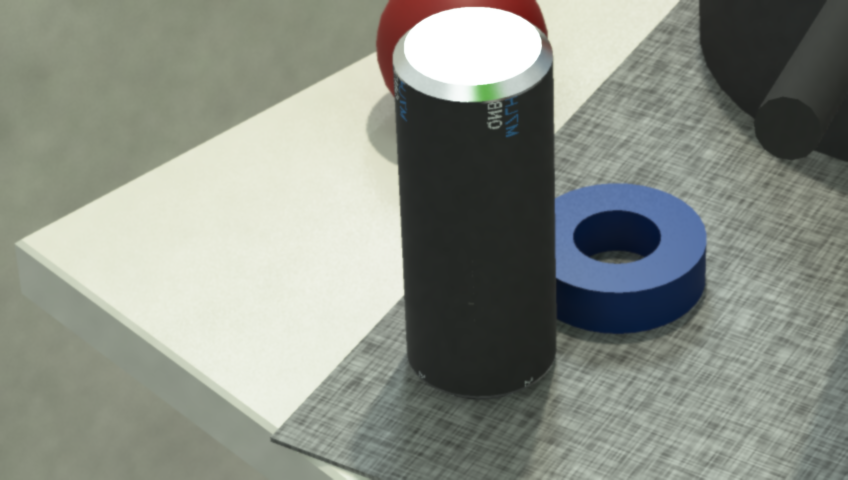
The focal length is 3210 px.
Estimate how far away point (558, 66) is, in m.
1.287
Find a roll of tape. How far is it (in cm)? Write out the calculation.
Location: (632, 284)
Opposite edges: (556, 258), (705, 258)
Apparent size = 705 - 556 = 149 px
True size ≈ 5.3 cm
Depth = focal length · true size / apparent size = 3210 · 5.3 / 149 = 114.2 cm
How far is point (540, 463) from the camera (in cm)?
109.5
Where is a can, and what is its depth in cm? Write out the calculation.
Location: (477, 201)
Opposite edges: (472, 8), (477, 399)
Apparent size = √((477 - 472)² + (399 - 8)²) = 391 px
True size ≈ 13.9 cm
Depth = focal length · true size / apparent size = 3210 · 13.9 / 391 = 114.1 cm
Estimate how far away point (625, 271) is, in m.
1.146
